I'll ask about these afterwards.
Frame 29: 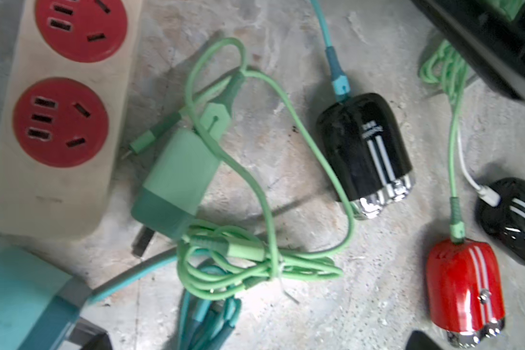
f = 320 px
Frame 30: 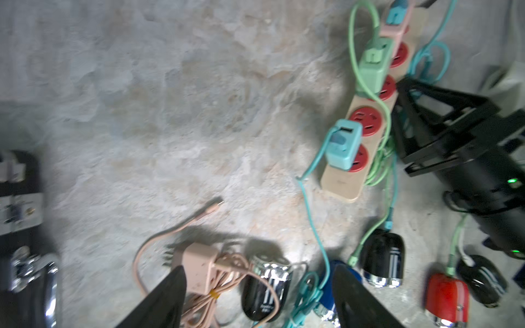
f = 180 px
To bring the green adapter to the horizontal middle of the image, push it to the left.
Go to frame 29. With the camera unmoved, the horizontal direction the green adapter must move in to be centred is right.
